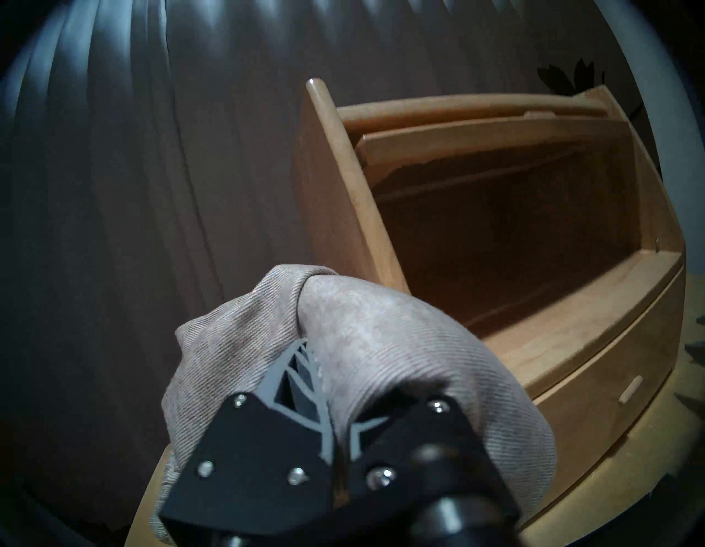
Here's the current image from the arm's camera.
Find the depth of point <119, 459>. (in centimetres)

79 cm

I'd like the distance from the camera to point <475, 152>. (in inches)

8 in

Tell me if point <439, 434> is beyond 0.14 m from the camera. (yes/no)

no

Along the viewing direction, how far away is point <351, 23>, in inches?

39 in

